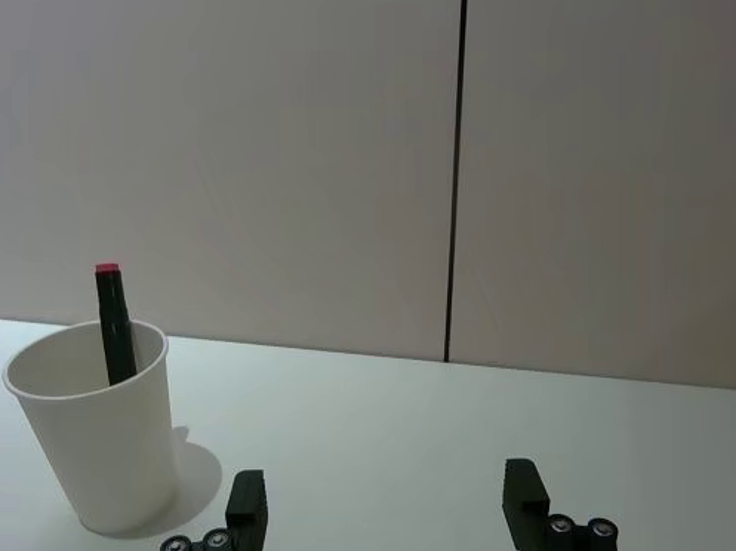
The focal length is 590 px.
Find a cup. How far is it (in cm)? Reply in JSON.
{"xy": [99, 424], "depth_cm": 31.7}
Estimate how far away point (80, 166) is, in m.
0.53
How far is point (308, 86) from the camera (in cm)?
45.9
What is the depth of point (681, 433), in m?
0.46
